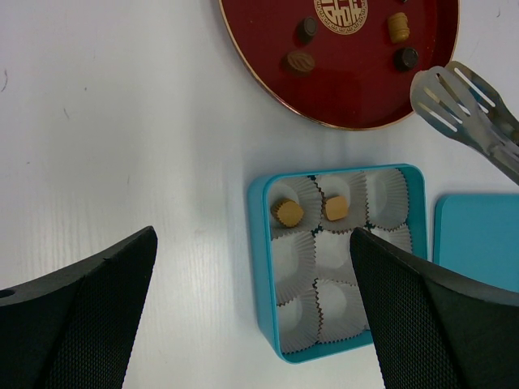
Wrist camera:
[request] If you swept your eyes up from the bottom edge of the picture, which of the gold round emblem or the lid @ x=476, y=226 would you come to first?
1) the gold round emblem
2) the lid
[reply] 2)
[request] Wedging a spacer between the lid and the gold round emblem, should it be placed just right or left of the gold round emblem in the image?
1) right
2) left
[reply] 1)
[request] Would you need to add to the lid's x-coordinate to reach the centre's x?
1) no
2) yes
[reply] 1)
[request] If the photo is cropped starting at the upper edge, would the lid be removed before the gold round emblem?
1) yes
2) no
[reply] 2)
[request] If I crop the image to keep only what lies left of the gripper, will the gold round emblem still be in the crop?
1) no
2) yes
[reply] 1)
